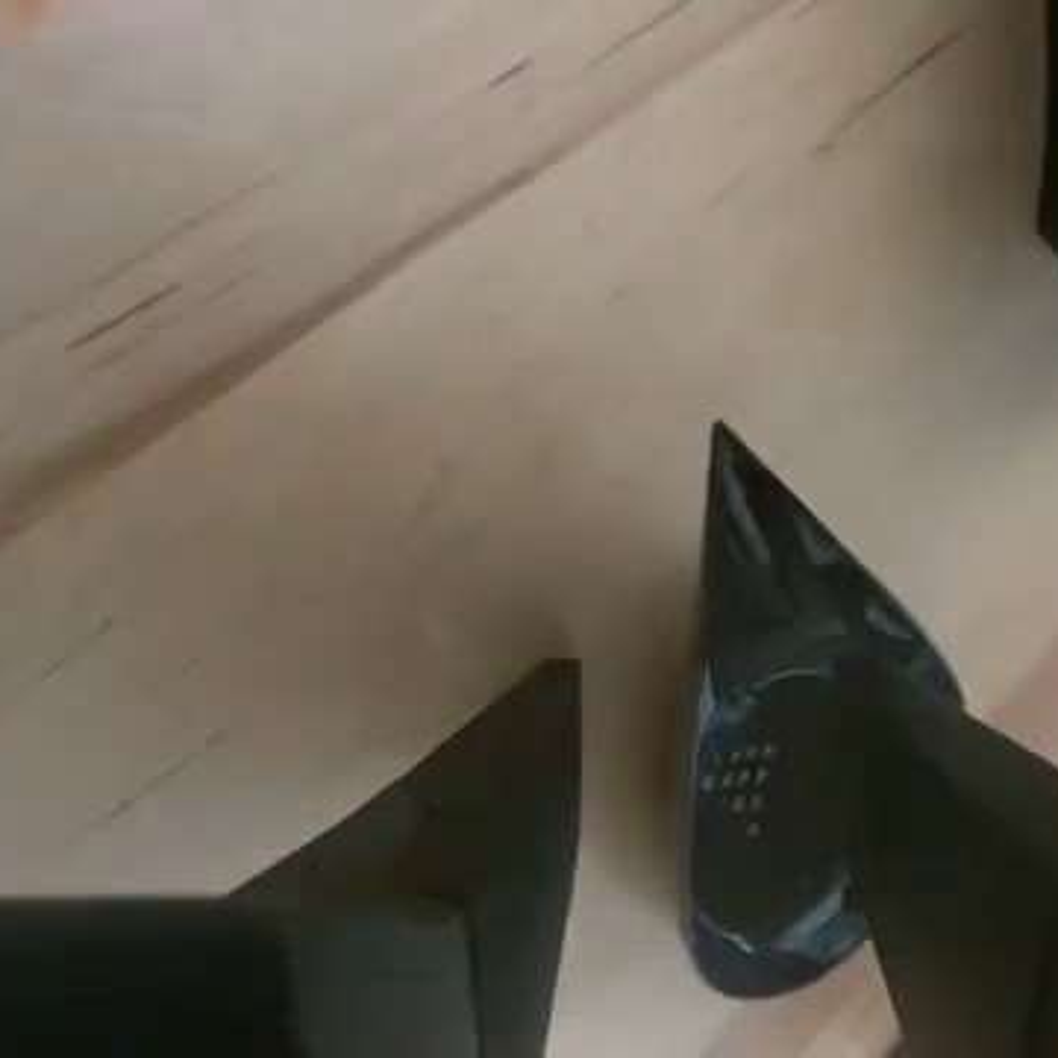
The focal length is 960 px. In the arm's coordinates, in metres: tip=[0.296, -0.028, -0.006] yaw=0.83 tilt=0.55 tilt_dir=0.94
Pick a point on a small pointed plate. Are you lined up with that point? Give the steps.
Small pointed plate: pixel (783, 706)
Where the gripper would land: (714, 697)
Offset right in the picture ~ 0.001 m
Offset up in the picture ~ 0.004 m
Picture right, in the arm's axes = (cos(yaw), sin(yaw)) = (cos(0.83), sin(0.83)) = (0.675, 0.738)
Picture up, in the arm's axes = (-sin(yaw), cos(yaw)) = (-0.738, 0.675)
Move = offset right * picture right + offset up * picture up = 0.001 * (0.675, 0.738) + 0.004 * (-0.738, 0.675) = (-0.002, 0.003) m
Goal = tip + move = (0.296, -0.028) + (-0.002, 0.003) = (0.294, -0.025) m
Distance to move = sqrt((-0.002)**2 + 0.003**2) = 0.004 m
Lined up (within 0.02 m)? 0.004 < 0.02, so yes
